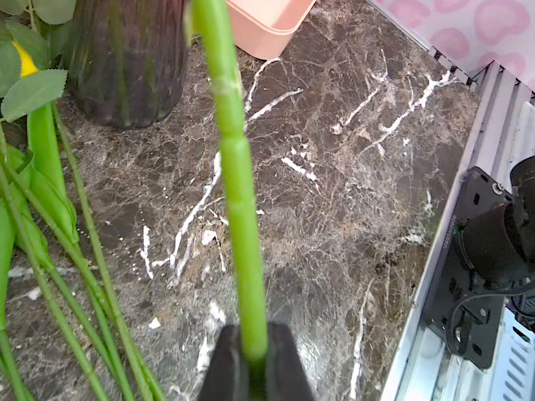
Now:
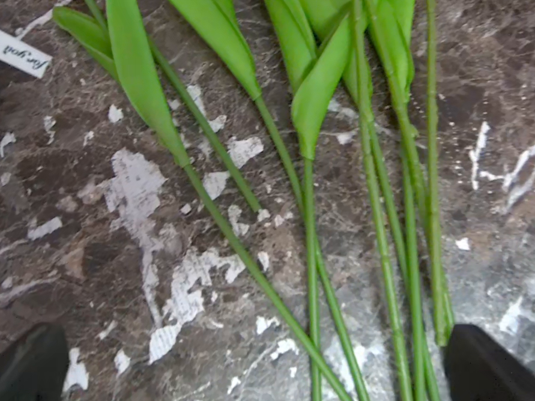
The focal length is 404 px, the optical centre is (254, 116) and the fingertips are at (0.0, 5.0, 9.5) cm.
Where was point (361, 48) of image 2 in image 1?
[25, 217]
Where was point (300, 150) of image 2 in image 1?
out of view
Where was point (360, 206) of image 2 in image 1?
[64, 342]
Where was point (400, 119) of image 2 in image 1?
[73, 257]
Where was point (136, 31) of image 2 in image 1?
out of view
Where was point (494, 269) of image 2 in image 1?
[182, 329]
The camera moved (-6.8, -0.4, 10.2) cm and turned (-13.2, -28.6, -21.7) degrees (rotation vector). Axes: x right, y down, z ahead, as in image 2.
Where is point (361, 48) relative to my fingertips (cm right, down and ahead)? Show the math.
Match in image 1: (25, 217)
Lens distortion: small
Corrected for the turn = (25, 217) rotated by (13.2, 28.6, 21.7) degrees = (244, 72)
Parallax in x = 244 - 361 = -117 px
Pixels from centre = 244 - 254 = -10 px
Depth = (focal length * move right - pixels from centre * move ahead) / parallax = (404 * (-6.8) - (-10) * 10.2) / (-117) = (-2747.2 - (-102)) / (-117) = -2645.2 / (-117) = 22.6 cm
Right of the camera ≈ 6.0 cm
Down from the camera ≈ -3.5 cm
Offset = (right, down, depth) - fingertips = (6.0, -3.5, 22.6) - (0.0, 5.0, 9.5) = (6.0, -8.5, 13.1) cm
Between the fingers? no
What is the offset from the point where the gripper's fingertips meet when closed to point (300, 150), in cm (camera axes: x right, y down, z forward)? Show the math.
Match in image 1: out of view, so can't triangulate
Depth ≈ 22.3 cm
Right of the camera = (x - centre x) * depth / focal length = (300 - 254) * 22.3 / 404 = 2.5 cm
Down from the camera = (y - centre y) * depth / focal length = (150 - 116) * 22.3 / 404 = 1.9 cm
Offset = (right, down, depth) - fingertips = (2.5, 1.9, 22.3) - (0.0, 5.0, 9.5) = (2.5, -3.1, 12.8) cm
Between the fingers? no
